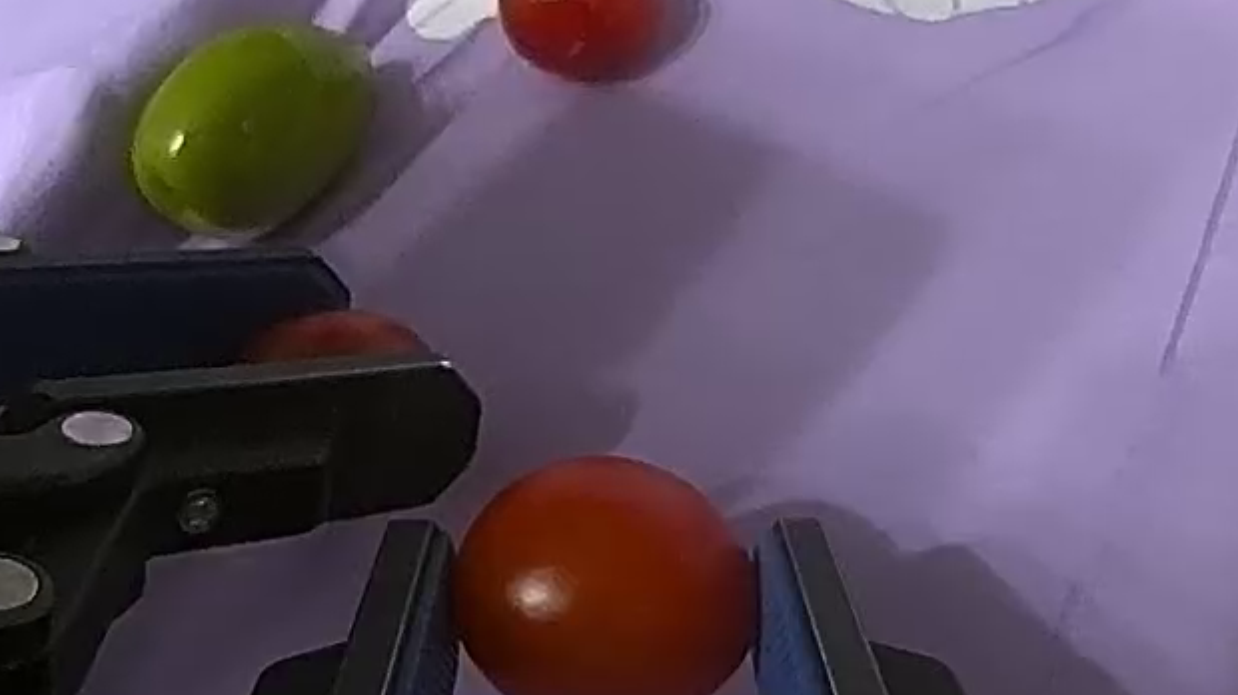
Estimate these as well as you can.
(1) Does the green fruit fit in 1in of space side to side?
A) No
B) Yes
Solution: A
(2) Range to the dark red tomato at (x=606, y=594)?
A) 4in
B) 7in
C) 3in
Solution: A
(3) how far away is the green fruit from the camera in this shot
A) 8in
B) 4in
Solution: A
